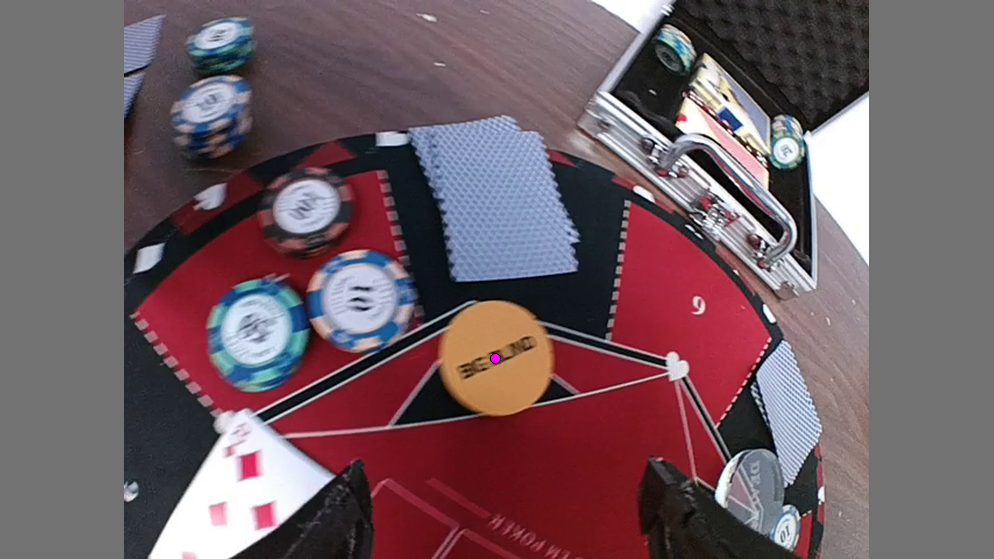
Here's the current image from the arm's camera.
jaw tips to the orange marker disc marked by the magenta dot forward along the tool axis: 0.071 m.
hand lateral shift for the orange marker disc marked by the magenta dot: Left by 0.005 m.
